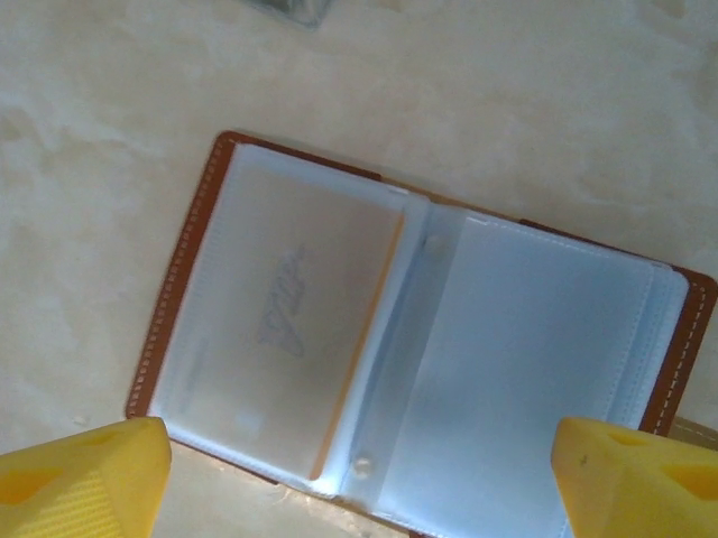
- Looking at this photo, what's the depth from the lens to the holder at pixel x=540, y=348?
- 12.5 centimeters
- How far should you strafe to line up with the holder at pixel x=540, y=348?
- right 5.1 centimeters
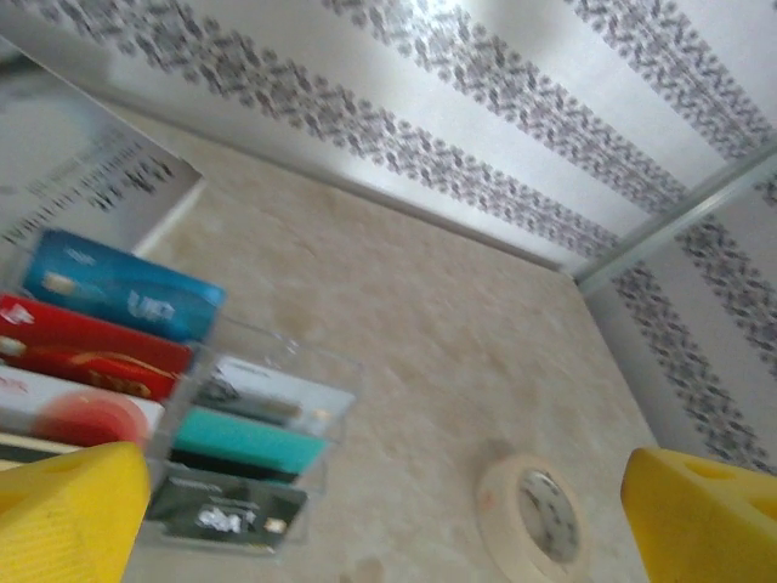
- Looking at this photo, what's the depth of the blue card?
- 24.4 centimeters
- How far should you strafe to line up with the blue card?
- left 13.5 centimeters
